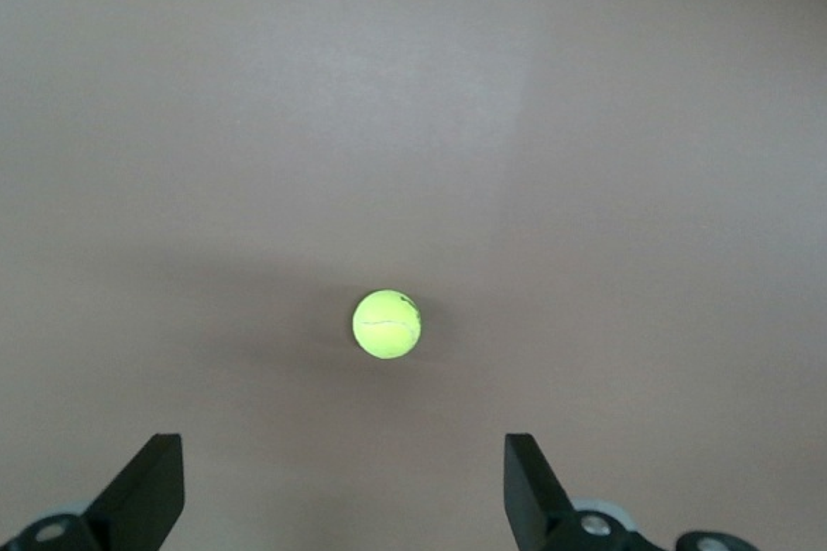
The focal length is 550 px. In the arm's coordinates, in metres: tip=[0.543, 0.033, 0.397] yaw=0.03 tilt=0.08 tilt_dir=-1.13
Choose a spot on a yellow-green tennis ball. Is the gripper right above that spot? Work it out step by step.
Yellow-green tennis ball: pixel (385, 317)
Going straight down, the gripper lands at: (356, 233)
Error right in the image ≈ 0.027 m
Error up in the image ≈ -0.074 m
Image right, in the arm's axes = (cos(yaw), sin(yaw)) = (cos(0.03), sin(0.03)) = (1.000, 0.030)
Image up, in the arm's axes = (-sin(yaw), cos(yaw)) = (-0.030, 1.000)
Move = error right × image right + error up × image up = 0.027 × (1.000, 0.030) + (-0.074) × (-0.030, 1.000) = (0.029, -0.073) m
New position = tip + move = (0.543, 0.033) + (0.029, -0.073) = (0.572, -0.040) m
Distance to move = √(0.029² + (-0.073)²) = 0.079 m
Lined up (within 0.02 m)? 0.079 ≥ 0.02, so no
